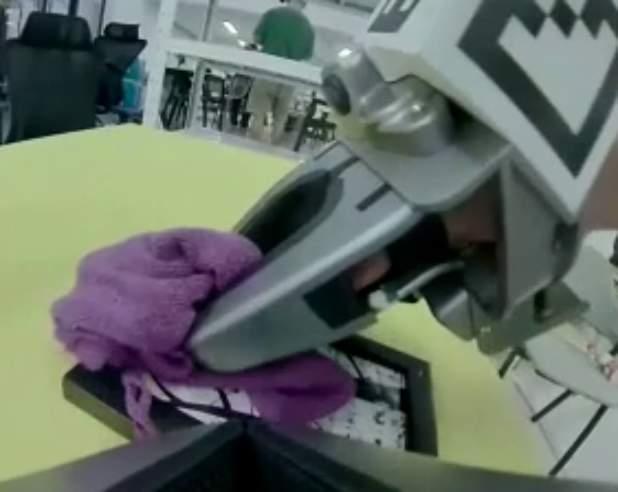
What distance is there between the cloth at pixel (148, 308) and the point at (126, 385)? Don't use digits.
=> four centimetres
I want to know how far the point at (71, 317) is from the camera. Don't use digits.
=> twelve centimetres
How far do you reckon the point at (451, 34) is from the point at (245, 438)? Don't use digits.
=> fourteen centimetres
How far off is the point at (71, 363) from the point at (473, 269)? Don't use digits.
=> nineteen centimetres
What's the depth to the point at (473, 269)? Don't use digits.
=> fourteen centimetres
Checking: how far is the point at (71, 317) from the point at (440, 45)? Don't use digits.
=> eighteen centimetres
